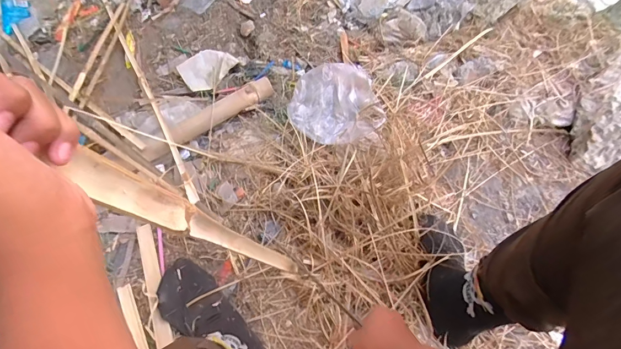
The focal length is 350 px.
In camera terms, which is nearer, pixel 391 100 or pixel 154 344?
pixel 154 344

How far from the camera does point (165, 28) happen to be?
1.002m

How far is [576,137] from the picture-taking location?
0.785 metres

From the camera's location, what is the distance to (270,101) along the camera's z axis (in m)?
0.867

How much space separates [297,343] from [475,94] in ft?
2.233

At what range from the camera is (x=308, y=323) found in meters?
0.636

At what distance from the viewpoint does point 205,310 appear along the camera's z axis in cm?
58.6

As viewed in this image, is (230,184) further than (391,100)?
No

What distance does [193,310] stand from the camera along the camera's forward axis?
23.29 inches

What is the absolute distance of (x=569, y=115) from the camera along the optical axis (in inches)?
31.72

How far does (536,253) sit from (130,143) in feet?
2.556

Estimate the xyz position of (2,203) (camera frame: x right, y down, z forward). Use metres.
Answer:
(-0.130, 0.012, 0.147)

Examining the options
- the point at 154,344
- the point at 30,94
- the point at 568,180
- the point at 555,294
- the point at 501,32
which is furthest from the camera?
the point at 501,32

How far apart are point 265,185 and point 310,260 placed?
19.9 cm

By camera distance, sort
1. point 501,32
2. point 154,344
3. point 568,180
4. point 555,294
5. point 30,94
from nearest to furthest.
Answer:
point 30,94 < point 555,294 < point 154,344 < point 568,180 < point 501,32

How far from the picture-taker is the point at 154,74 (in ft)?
3.078

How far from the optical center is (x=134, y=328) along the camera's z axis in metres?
0.632

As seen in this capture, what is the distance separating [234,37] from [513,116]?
76.3 cm

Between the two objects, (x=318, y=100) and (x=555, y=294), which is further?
(x=318, y=100)

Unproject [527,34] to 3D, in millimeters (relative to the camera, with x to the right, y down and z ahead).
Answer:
(593, -383, 949)

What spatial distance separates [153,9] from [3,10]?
1.389ft

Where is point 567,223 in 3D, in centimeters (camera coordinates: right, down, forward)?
(26.1, 5.0, 35.4)

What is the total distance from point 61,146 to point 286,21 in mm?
902
